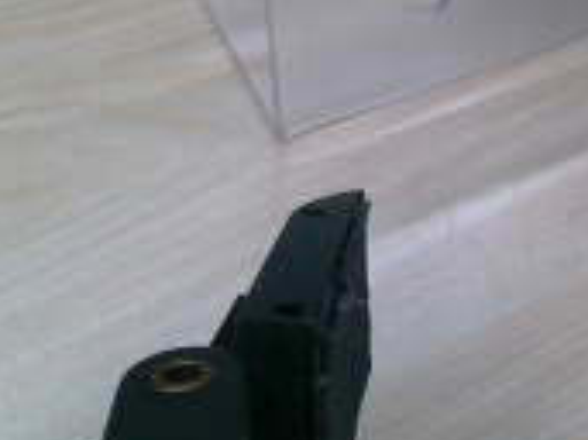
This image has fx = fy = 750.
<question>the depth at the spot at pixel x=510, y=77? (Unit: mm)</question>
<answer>188</answer>
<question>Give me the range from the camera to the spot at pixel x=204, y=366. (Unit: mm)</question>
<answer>74</answer>
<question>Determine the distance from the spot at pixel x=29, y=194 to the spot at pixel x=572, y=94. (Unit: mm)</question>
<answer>131</answer>
